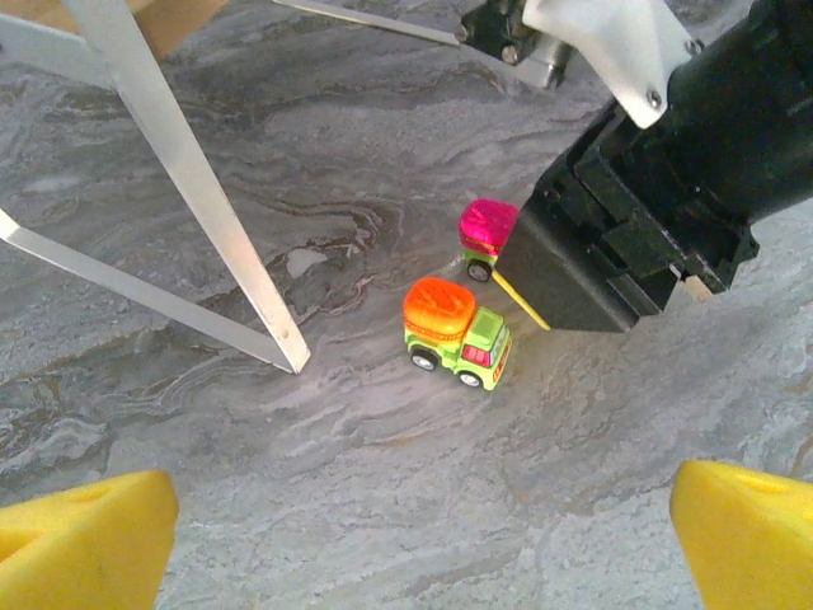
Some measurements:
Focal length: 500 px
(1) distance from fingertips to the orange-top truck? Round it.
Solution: ~12 centimeters
